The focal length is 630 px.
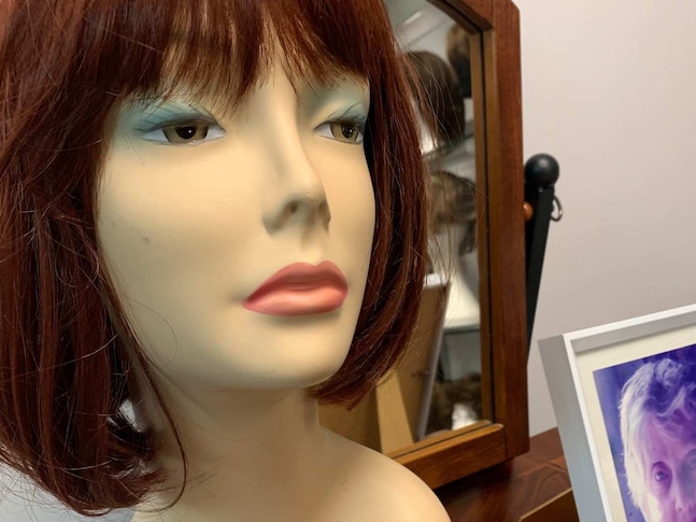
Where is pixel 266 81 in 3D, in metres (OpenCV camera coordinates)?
(-0.05, -0.10, 0.35)

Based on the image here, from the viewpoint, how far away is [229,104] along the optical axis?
35cm

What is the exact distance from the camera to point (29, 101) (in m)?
0.34

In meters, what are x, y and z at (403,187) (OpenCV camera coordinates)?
(0.04, -0.06, 0.49)

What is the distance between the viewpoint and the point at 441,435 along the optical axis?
28.0 inches

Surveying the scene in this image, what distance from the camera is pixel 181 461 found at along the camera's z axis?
47 centimetres

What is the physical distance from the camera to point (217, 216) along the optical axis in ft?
1.11

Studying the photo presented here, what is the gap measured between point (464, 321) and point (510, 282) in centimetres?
7

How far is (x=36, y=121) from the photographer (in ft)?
1.13

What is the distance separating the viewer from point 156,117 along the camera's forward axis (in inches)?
13.7

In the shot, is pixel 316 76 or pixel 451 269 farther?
pixel 451 269

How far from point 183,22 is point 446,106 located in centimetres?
39

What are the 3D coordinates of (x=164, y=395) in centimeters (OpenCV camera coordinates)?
(-13, 10, 45)

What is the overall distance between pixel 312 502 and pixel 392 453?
20 cm

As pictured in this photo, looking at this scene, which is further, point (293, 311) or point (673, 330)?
point (673, 330)

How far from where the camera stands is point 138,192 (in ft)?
1.15

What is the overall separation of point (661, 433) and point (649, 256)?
64 cm

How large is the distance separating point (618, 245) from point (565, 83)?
0.30 m

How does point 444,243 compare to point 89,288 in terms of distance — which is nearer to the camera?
point 89,288

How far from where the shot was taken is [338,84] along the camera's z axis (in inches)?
15.4

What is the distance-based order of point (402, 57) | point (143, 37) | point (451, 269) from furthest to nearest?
point (451, 269), point (402, 57), point (143, 37)

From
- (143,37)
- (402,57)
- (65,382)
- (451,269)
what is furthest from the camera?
(451,269)

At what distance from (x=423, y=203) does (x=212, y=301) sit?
0.22 metres
